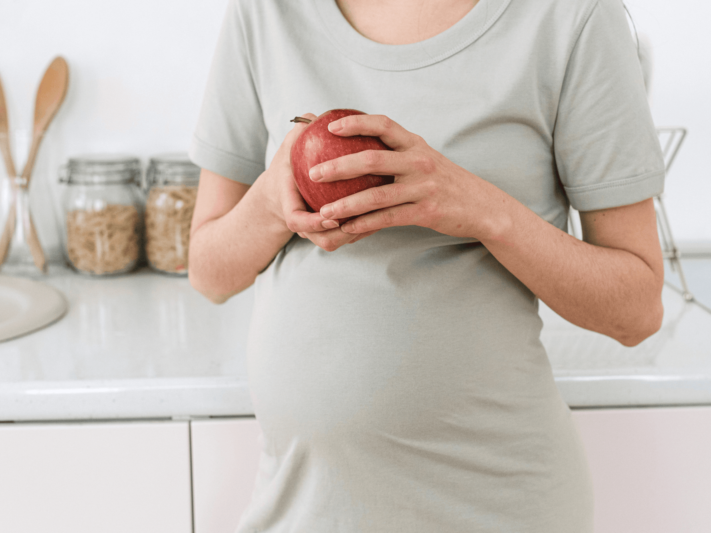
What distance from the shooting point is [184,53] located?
1.25 meters

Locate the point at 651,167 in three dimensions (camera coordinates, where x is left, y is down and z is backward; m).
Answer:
(-0.26, -0.09, -0.57)

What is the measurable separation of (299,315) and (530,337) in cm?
21

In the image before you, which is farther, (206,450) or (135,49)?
(135,49)

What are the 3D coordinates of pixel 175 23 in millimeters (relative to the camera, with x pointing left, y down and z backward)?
(335, -454, -1234)

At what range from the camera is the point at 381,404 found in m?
0.55

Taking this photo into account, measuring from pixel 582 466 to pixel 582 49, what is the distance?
39 centimetres

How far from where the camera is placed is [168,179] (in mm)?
1173

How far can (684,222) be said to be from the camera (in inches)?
49.9

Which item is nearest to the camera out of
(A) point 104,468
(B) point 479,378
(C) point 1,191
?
(B) point 479,378

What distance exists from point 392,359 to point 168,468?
1.28 ft

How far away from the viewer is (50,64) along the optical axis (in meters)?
1.23

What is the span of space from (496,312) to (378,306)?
0.35ft

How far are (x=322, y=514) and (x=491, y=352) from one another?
203 mm

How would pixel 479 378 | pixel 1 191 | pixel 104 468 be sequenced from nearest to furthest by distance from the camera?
pixel 479 378 < pixel 104 468 < pixel 1 191

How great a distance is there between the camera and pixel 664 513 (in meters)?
0.81

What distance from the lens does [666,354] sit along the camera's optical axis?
33.1 inches

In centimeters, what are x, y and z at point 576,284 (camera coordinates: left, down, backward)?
(-19, 2, -58)

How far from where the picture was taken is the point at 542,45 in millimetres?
557

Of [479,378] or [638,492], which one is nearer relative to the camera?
[479,378]

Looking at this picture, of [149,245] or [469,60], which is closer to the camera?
[469,60]

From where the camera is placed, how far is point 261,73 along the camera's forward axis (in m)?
0.64

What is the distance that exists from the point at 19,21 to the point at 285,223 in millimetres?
948
